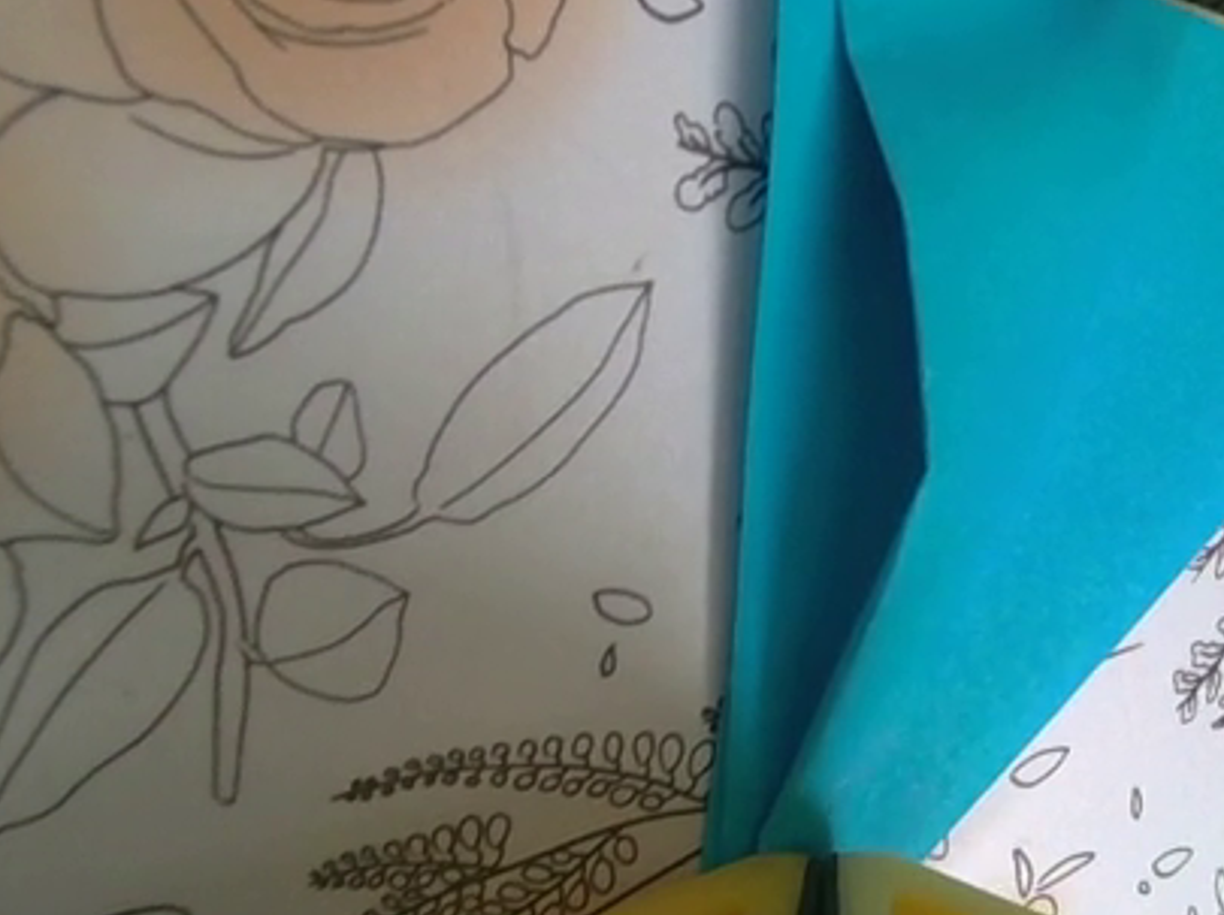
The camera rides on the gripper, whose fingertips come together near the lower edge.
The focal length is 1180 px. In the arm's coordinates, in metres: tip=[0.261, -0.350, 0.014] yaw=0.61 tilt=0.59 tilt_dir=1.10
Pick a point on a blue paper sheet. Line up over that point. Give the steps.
Blue paper sheet: pixel (1174, 227)
Spot straight below the gripper: (804, 902)
Error right in the picture ≈ 0.036 m
Error up in the picture ≈ 0.053 m
Picture right, in the arm's axes = (cos(yaw), sin(yaw)) = (cos(0.61), sin(0.61)) = (0.820, 0.573)
Picture up, in the arm's axes = (-sin(yaw), cos(yaw)) = (-0.573, 0.820)
Move = error right × picture right + error up × picture up = 0.036 × (0.820, 0.573) + 0.053 × (-0.573, 0.820) = (-0.001, 0.064) m
New position = tip + move = (0.261, -0.350) + (-0.001, 0.064) = (0.260, -0.286) m
Length of the move = √((-0.001)² + 0.064²) = 0.064 m
Lined up already (within 0.02 m)? 0.064 ≥ 0.02, so no
